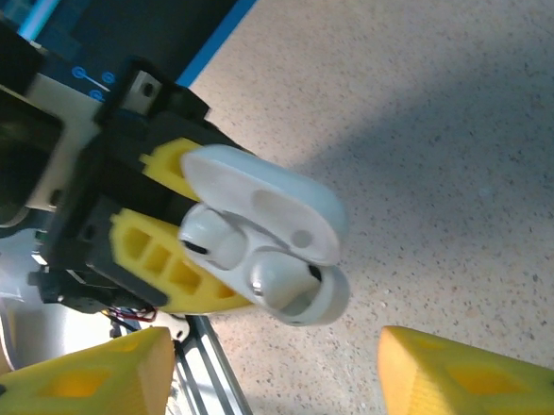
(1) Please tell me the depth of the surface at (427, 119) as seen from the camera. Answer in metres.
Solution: 0.340
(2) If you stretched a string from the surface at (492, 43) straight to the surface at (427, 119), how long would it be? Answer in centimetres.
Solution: 8.4
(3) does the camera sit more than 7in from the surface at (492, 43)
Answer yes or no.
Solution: Yes
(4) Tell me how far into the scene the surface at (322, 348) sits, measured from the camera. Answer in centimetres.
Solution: 32.5
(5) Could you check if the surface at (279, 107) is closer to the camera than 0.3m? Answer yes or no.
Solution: No
